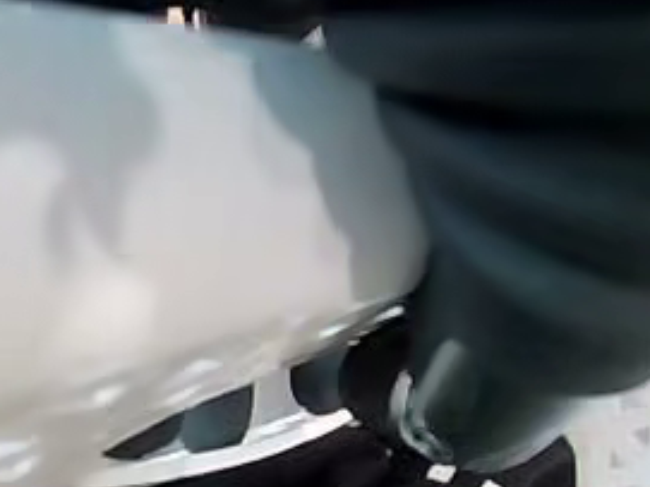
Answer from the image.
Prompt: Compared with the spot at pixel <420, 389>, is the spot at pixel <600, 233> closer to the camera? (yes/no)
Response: yes

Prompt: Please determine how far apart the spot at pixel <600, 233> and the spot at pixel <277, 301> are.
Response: 28 mm

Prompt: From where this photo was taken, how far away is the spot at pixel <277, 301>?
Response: Maybe 70 mm.

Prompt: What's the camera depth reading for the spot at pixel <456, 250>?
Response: Around 78 mm.

